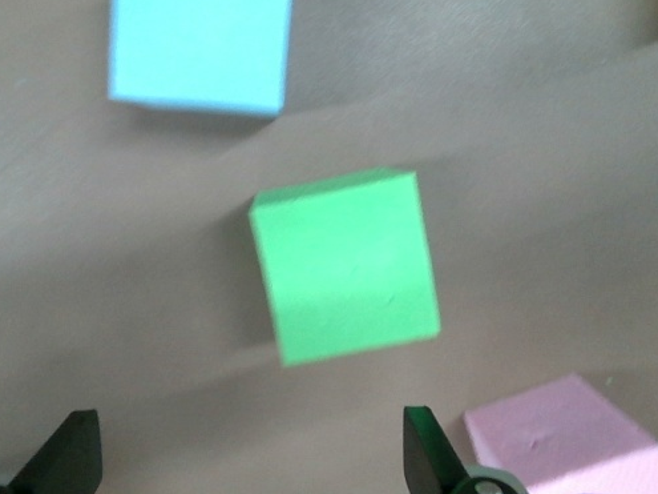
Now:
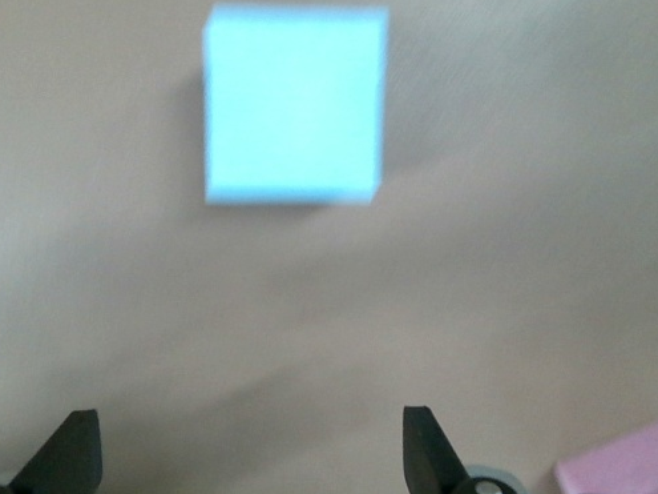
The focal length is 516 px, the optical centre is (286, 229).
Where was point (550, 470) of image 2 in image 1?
[460, 419]
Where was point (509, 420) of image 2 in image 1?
[421, 367]
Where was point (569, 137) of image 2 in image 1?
[497, 87]
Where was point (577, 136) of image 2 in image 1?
[505, 86]
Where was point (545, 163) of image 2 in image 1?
[472, 111]
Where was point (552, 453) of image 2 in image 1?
[461, 402]
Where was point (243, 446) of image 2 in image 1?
[156, 376]
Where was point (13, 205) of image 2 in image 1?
out of view
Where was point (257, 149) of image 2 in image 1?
[162, 58]
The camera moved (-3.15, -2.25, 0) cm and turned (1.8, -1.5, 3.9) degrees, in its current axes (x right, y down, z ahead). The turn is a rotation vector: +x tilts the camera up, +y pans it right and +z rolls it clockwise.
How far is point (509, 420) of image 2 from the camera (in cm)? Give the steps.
Same point in image 1: (421, 367)
Lens distortion: small
Corrected for the turn = (421, 367) rotated by (-1.8, 1.5, -3.9) degrees = (447, 375)
Disparity in x = 447 - 509 = -62 px
Pixels from centre = 447 - 286 = 161 px
Depth = (focal length · move right - pixels from centre · move ahead) / disparity = (516 · (-3.15) - 161 · 0) / (-62) = (-1625.4 - 0) / (-62) = -1625.4 / (-62) = 26.2 cm
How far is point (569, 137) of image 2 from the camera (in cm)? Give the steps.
Same point in image 1: (497, 87)
Lens distortion: small
Corrected for the turn = (497, 87) rotated by (-1.8, 1.5, -3.9) degrees = (501, 88)
Disparity in x = 501 - 569 = -68 px
Pixels from centre = 501 - 286 = 215 px
Depth = (focal length · move right - pixels from centre · move ahead) / disparity = (516 · (-3.15) - 215 · 0) / (-68) = (-1625.4 - 0) / (-68) = -1625.4 / (-68) = 23.9 cm
